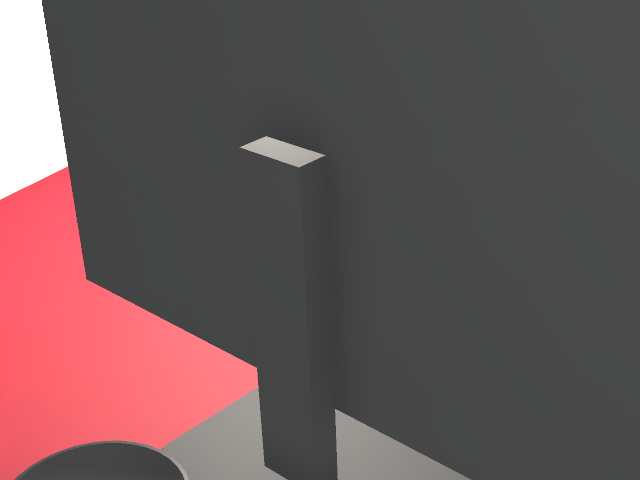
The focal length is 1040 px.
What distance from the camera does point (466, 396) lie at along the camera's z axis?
26.51 inches

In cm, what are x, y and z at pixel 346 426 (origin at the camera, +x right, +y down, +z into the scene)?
(2.2, 15.4, 86.2)

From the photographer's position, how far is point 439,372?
0.68 m

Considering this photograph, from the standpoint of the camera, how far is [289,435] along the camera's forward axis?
0.78 metres

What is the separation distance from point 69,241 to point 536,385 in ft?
2.35

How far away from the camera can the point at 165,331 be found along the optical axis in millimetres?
1022

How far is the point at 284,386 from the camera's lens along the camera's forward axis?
2.503 ft

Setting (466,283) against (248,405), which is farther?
(248,405)

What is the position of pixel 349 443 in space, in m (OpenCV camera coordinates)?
(0.024, 0.164, 0.842)

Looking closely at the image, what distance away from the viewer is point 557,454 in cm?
63.7

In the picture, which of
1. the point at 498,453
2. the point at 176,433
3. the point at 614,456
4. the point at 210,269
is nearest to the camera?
the point at 614,456

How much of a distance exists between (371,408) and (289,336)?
0.08m

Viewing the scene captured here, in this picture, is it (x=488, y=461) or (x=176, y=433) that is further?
(x=176, y=433)

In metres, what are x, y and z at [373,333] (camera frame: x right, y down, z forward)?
(0.037, 0.064, 0.714)

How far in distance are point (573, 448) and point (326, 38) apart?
0.952 feet

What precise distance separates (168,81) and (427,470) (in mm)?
356

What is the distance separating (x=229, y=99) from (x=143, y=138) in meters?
0.12

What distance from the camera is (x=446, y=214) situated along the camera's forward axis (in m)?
0.63

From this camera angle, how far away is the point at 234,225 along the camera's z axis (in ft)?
2.55

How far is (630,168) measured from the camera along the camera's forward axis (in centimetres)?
53.0

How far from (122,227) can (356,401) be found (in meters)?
0.27

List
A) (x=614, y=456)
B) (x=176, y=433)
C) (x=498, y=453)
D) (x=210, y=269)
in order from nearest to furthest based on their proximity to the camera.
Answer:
1. (x=614, y=456)
2. (x=498, y=453)
3. (x=210, y=269)
4. (x=176, y=433)
